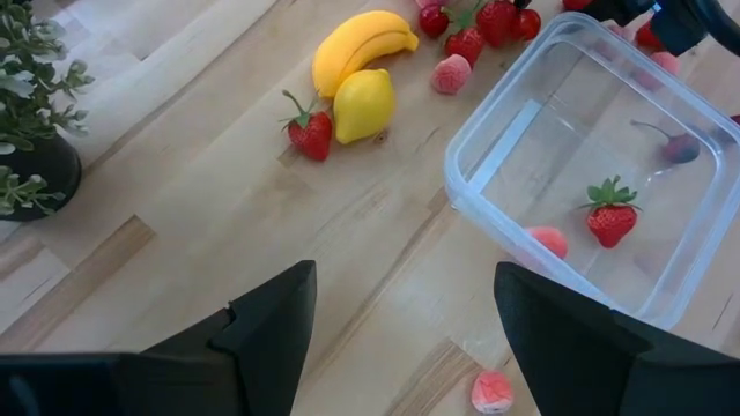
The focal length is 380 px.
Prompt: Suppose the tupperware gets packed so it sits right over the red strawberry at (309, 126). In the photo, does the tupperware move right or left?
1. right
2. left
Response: 2.

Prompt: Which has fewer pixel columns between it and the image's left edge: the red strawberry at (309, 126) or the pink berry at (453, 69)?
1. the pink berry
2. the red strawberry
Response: 2.

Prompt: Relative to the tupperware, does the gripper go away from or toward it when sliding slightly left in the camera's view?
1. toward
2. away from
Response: 2.

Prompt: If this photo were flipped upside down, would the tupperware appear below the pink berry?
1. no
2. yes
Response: 1.

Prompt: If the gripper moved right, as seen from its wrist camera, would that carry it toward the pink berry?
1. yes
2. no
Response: 1.

